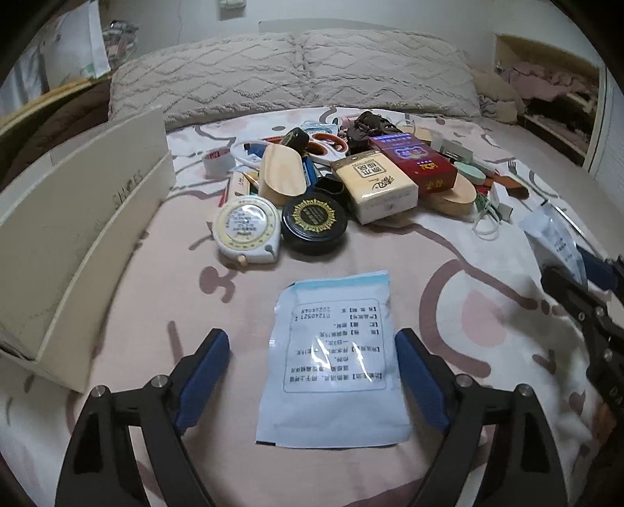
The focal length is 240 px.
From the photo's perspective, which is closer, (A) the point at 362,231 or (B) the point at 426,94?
(A) the point at 362,231

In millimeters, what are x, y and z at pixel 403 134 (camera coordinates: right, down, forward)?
(105, -150, 225)

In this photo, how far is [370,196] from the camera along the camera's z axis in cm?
17.0

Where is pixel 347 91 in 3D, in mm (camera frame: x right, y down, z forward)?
(113, -525, 565)

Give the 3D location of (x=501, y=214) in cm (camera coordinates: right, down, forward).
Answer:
(21.5, -6.1, 20.0)

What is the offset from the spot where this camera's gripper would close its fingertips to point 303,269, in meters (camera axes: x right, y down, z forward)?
(-0.004, -0.034, 0.035)

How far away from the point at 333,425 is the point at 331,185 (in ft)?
0.580

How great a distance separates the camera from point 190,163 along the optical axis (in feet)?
1.085

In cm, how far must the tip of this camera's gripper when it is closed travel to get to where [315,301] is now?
1.7

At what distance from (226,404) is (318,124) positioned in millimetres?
379

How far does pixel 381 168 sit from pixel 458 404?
18.3cm

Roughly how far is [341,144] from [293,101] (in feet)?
1.382

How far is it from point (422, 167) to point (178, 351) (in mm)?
237

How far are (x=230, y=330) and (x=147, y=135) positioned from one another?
0.791ft

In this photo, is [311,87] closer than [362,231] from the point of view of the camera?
No

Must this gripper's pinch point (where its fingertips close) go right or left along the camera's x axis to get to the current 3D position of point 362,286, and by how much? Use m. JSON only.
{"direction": "right", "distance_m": 0.031}

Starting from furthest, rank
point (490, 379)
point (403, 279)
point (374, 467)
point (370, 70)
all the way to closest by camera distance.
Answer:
point (370, 70)
point (403, 279)
point (490, 379)
point (374, 467)

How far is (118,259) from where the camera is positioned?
0.163 metres

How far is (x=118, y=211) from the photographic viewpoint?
0.159 metres

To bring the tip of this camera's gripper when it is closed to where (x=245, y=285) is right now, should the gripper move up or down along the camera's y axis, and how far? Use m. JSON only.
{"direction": "up", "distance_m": 0.023}

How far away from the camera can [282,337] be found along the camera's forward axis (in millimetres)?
124

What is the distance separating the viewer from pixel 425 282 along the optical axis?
150 millimetres

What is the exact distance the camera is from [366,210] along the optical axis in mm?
176

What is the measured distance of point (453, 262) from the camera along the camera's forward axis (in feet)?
0.517

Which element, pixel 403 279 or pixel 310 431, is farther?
pixel 403 279

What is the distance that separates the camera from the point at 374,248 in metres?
0.174

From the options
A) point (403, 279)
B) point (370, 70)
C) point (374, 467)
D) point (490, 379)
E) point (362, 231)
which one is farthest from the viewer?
point (370, 70)
